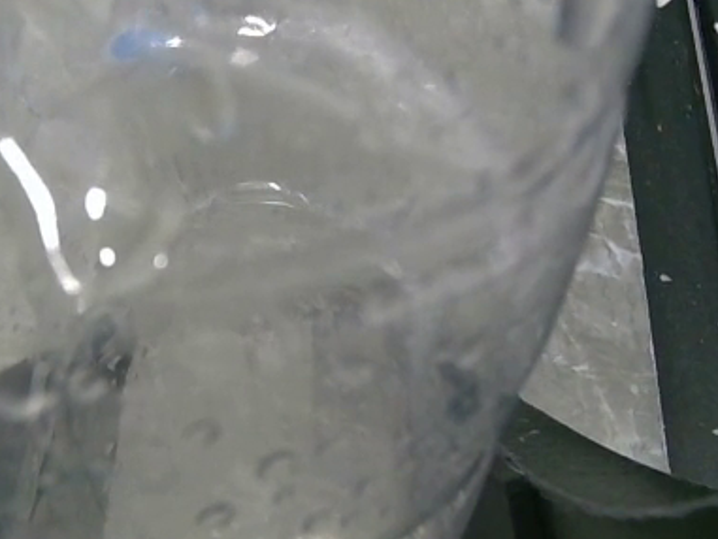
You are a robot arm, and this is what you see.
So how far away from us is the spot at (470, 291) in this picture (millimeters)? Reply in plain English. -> Somewhere near 260 millimeters.
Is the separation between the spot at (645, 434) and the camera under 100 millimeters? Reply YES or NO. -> NO
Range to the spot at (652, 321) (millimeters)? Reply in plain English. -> Its depth is about 262 millimeters.
